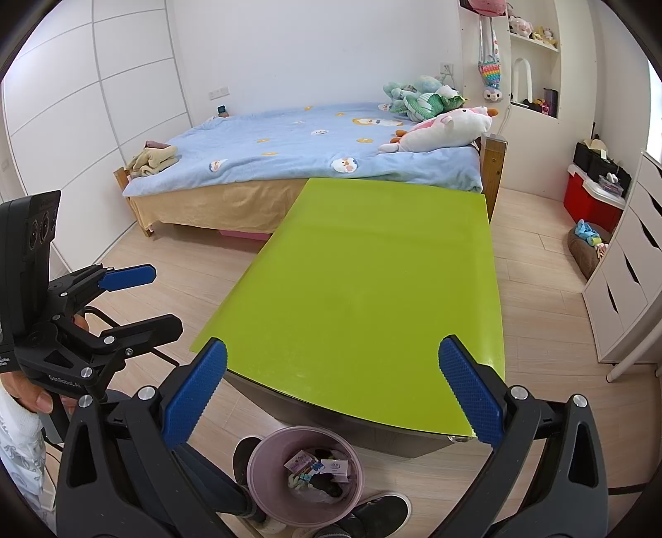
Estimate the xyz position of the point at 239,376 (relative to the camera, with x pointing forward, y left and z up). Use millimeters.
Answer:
(313, 126, -149)

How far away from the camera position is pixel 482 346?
29.7 cm

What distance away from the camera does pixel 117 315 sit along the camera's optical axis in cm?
94.8

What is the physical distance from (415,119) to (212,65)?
5.935 feet

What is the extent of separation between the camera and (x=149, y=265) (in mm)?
194

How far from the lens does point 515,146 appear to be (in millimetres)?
1146

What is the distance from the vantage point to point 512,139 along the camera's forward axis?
1128 mm

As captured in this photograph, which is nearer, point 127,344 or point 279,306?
point 127,344

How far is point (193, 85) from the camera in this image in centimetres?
167.3

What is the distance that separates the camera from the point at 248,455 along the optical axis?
483 millimetres

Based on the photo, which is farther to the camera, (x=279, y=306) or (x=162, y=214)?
(x=162, y=214)

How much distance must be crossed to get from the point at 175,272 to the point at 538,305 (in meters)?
1.63

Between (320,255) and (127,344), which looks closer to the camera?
(127,344)

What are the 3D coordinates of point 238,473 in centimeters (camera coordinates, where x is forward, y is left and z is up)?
(44.4, 22.8, -50.4)

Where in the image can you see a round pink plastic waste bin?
[265, 455]

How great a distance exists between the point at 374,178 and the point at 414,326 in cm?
47.1

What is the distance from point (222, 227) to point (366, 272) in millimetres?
854

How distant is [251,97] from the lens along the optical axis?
1695 mm
